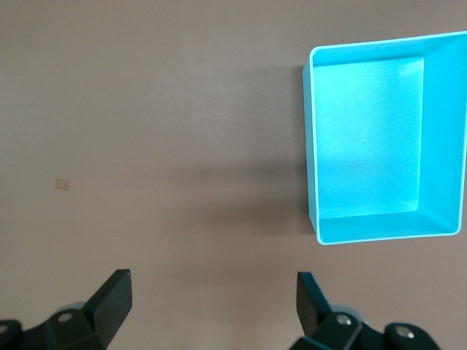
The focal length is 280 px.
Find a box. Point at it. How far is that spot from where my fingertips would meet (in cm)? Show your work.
Where the fingertips would meet: pixel (216, 278), depth ≈ 16.4 cm
Box: pixel (384, 101), depth ≈ 52.9 cm
Ahead = object depth − fingertip depth = 52.9 − 16.4 = 36.5 cm
Right of the fingertips ≈ 29.3 cm
Down from the fingertips ≈ -20.0 cm
Straight-line distance = √(ahead² + right² + down²) = √(36.5² + 29.3² + (-20.0)²) = 50.9 cm
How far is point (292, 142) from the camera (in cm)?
54.7
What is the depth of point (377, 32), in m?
0.507
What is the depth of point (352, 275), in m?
0.595
